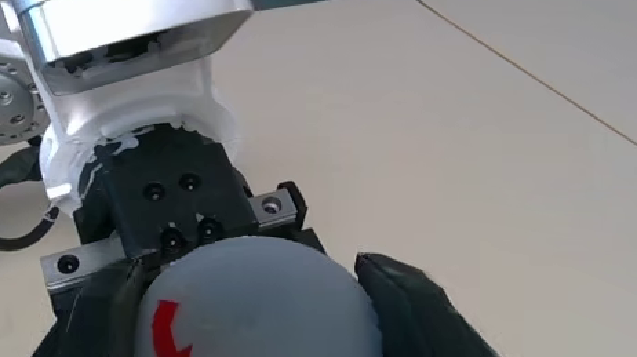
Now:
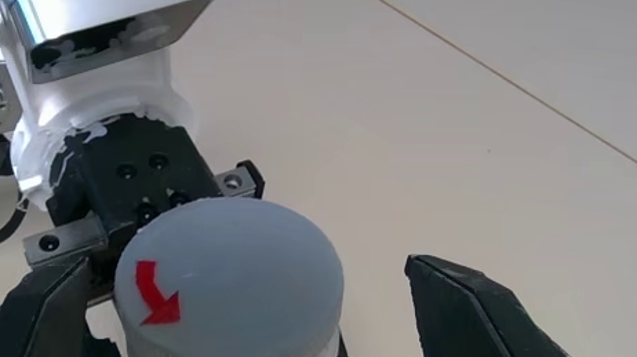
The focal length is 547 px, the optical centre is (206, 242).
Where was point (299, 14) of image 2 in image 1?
[357, 30]
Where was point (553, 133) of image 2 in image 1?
[629, 164]
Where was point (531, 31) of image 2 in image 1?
[606, 55]
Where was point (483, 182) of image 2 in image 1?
[548, 213]
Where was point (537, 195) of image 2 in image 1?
[609, 230]
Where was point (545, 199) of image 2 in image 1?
[618, 235]
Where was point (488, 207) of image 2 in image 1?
[554, 240]
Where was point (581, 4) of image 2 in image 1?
out of view
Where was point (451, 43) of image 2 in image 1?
[517, 65]
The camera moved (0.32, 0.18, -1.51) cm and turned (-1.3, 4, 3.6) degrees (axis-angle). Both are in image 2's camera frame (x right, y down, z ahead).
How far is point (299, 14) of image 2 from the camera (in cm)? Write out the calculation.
In image 1: (357, 30)
Lens distortion: small
Without the rotation = (357, 30) rotated by (1.3, -4, -3.6) degrees = (304, 11)
Shift in x = 304 - 299 = 5 px, too small to triangulate
Depth ≈ 73.6 cm
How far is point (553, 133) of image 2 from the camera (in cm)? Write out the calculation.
In image 1: (629, 164)
Lens distortion: small
Without the rotation = (629, 164) rotated by (1.3, -4, -3.6) degrees = (567, 131)
Shift in x = 567 - 553 = 14 px
Pixels from centre = 567 - 206 = 361 px
Depth = (focal length × move right - pixels from centre × move ahead) / shift = (547 × 0.32 - 361 × (-1.51)) / 14 = (175.04 - (-545.11)) / 14 = 720.15 / 14 = 51.4 cm
